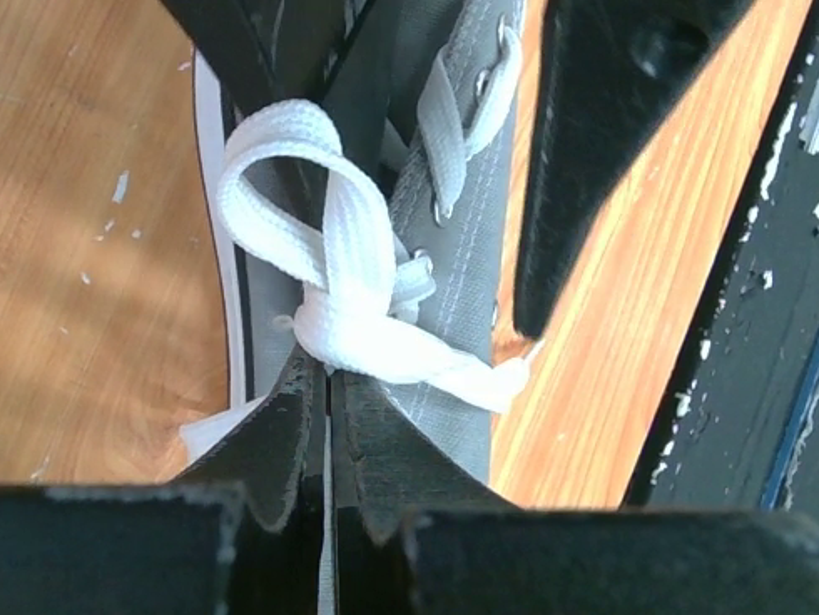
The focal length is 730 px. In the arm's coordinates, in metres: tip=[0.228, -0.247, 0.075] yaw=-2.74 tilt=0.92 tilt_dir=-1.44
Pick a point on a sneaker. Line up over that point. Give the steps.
Sneaker: at (395, 326)
Spot straight below the gripper: (330, 352)
Gap right in the picture ≈ -0.001 m
Gap up in the picture ≈ 0.009 m
Picture right, in the arm's axes = (cos(yaw), sin(yaw)) = (cos(-2.74), sin(-2.74)) = (-0.920, -0.391)
Picture up, in the arm's axes = (-sin(yaw), cos(yaw)) = (0.391, -0.920)
Move = gap right * picture right + gap up * picture up = -0.001 * (-0.920, -0.391) + 0.009 * (0.391, -0.920) = (0.004, -0.008) m
Target = tip + move = (0.228, -0.247) + (0.004, -0.008) = (0.232, -0.255) m
Distance to move = sqrt(0.004^2 + (-0.008)^2) = 0.009 m
Lined up already (within 0.02 m)? 0.009 < 0.02, so yes
